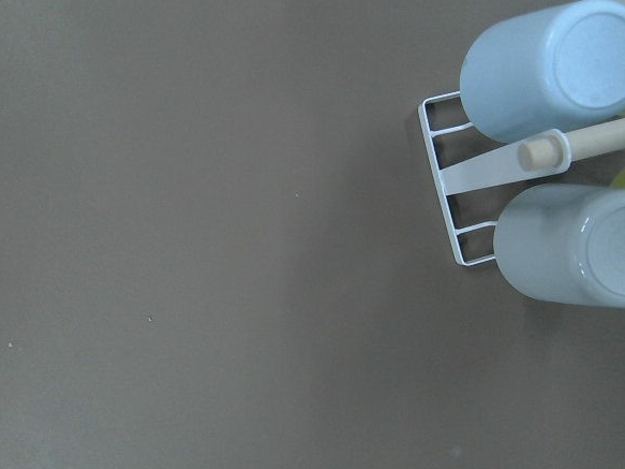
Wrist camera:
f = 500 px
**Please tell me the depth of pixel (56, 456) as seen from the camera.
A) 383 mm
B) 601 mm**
A)

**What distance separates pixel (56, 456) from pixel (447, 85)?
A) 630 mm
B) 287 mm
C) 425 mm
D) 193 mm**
C)

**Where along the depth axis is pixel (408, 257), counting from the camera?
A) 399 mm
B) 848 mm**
A)

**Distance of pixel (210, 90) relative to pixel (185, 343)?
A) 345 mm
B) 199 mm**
B)

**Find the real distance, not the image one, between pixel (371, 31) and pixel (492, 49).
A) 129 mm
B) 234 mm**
A)

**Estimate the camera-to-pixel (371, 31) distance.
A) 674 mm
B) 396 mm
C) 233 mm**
B)

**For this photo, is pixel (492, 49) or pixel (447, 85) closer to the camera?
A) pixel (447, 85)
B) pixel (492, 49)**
B)

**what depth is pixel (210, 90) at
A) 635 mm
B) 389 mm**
B)

